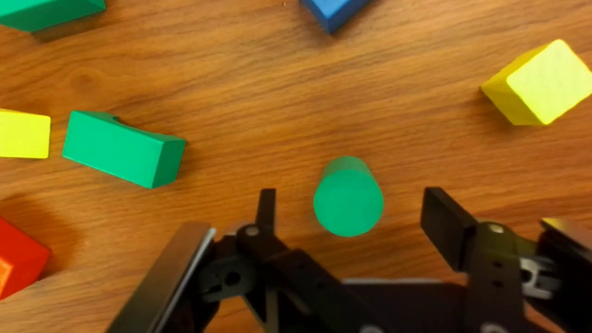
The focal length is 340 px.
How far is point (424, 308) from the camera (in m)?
0.086
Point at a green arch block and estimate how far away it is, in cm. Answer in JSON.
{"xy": [122, 148], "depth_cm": 19.3}
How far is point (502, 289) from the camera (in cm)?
8.4
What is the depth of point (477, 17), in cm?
18.7
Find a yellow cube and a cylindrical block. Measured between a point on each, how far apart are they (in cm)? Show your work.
Yellow cube: pixel (550, 83), depth ≈ 15.8 cm
Cylindrical block: pixel (349, 201), depth ≈ 15.0 cm
Offset across the image ≈ 10.9 cm
Depth offset = 15.8 - 15.0 = 0.8 cm
Total distance = sqrt(offset across the image^2 + depth offset^2) = sqrt(10.9^2 + 0.8^2) = 10.9 cm
